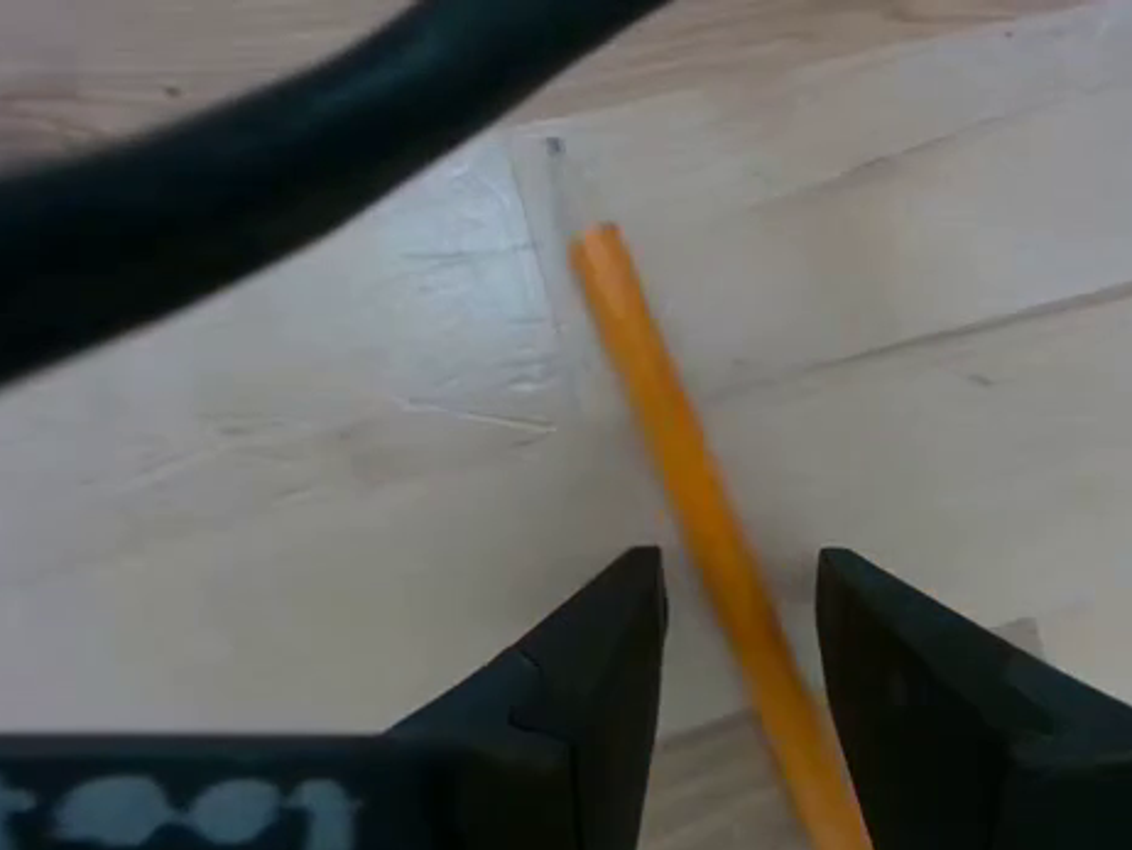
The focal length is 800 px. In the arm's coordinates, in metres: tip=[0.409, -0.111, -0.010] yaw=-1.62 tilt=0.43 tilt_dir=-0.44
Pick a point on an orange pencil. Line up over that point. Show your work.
Orange pencil: at (689, 525)
Going straight down, the gripper lands at: (743, 587)
Offset right in the image ≈ -0.007 m
Offset up in the image ≈ 0.009 m
Image right, in the arm's axes = (cos(yaw), sin(yaw)) = (cos(-1.62), sin(-1.62)) = (-0.049, -0.999)
Image up, in the arm's axes = (-sin(yaw), cos(yaw)) = (0.999, -0.049)
Move = offset right * image right + offset up * image up = -0.007 * (-0.049, -0.999) + 0.009 * (0.999, -0.049) = (0.009, 0.007) m
Goal = tip + move = (0.409, -0.111) + (0.009, 0.007) = (0.418, -0.104) m
Length of the move = sqrt(0.009^2 + 0.007^2) = 0.011 m
Lined up before moving (within 0.02 m)? 0.011 < 0.02, so yes
